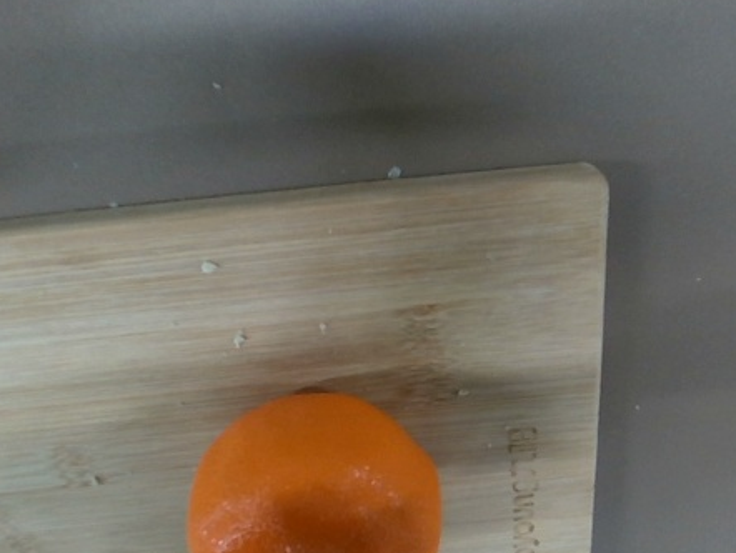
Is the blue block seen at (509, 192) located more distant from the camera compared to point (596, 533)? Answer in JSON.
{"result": null}
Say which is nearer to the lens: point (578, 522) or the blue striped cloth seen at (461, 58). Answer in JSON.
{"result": null}
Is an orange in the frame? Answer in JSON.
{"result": true}
